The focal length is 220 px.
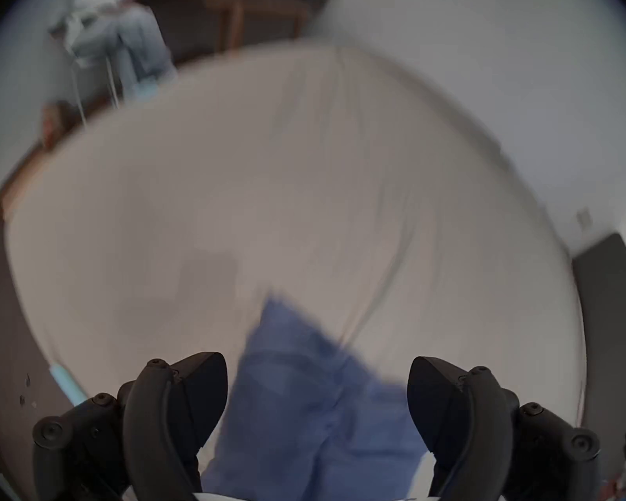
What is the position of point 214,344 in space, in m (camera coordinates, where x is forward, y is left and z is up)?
(0.183, 0.093, -0.086)

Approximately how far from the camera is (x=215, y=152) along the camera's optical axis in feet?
0.88

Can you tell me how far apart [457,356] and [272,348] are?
251mm

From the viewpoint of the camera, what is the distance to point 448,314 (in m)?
0.27

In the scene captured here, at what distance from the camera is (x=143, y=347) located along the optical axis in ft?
0.54

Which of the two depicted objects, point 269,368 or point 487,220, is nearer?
point 269,368

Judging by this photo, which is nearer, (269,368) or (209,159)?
(269,368)

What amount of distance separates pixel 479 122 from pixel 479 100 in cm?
12.5

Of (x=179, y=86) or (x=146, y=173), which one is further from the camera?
(x=179, y=86)

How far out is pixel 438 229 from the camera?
0.34 m

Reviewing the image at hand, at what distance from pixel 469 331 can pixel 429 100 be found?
97.6 cm

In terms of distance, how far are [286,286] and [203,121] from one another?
0.29 metres

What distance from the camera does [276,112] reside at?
34.6 cm

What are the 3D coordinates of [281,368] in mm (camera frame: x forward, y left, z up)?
(194, 31, -113)

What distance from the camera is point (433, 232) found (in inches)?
13.14

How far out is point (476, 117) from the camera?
82.8cm

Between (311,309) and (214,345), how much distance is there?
0.335ft

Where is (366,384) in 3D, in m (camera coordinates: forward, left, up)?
(0.206, -0.057, -0.143)

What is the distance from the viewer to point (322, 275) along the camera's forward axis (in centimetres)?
24.0

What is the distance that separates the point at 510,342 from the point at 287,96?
2.164 ft

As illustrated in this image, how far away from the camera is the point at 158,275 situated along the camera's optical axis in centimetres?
19.0

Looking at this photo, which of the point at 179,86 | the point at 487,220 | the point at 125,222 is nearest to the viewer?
the point at 125,222

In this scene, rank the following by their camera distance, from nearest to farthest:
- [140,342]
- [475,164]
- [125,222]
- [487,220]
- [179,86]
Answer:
[140,342]
[125,222]
[179,86]
[487,220]
[475,164]
